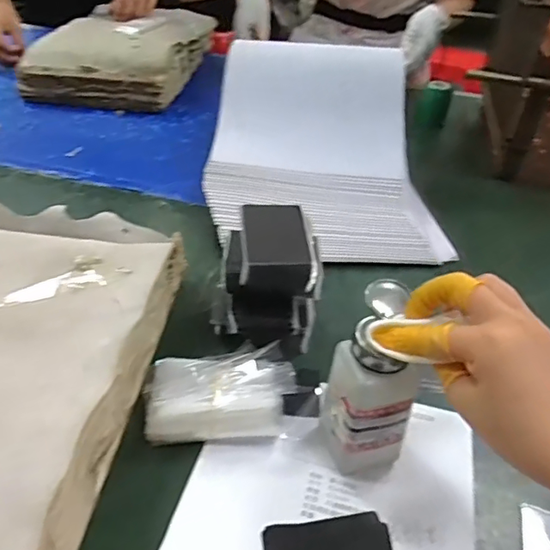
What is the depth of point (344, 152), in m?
0.63
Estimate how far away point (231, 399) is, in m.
0.43
